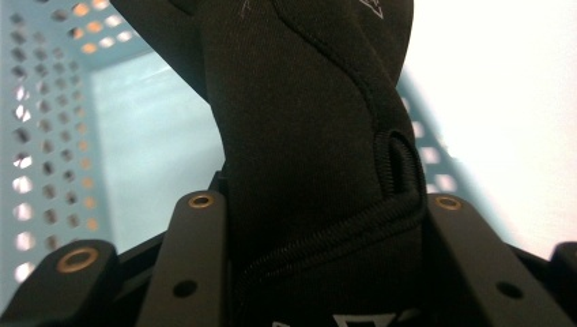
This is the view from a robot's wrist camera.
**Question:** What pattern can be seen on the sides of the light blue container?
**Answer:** Its sides have rows of small holes.

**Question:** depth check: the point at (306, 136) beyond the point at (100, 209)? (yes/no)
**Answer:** no

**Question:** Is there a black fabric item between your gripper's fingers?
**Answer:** Yes, there is.

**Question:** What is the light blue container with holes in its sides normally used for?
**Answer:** Holding or carrying items

